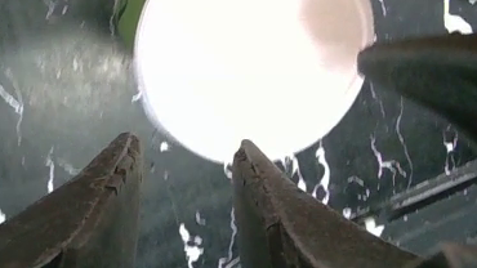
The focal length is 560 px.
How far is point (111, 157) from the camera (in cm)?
12.5
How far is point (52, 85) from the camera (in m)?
0.286
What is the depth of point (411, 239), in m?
0.404
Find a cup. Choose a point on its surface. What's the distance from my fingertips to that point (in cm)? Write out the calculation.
Where the fingertips would meet: pixel (184, 146), depth ≈ 14.9 cm
Cup: pixel (254, 30), depth ≈ 18.4 cm
Ahead = object depth - fingertip depth = 18.4 - 14.9 = 3.5 cm
Right of the fingertips ≈ 2.2 cm
Down from the fingertips ≈ -3.4 cm
Total distance = √(ahead² + right² + down²) = √(3.5² + 2.2² + (-3.4)²) = 5.4 cm
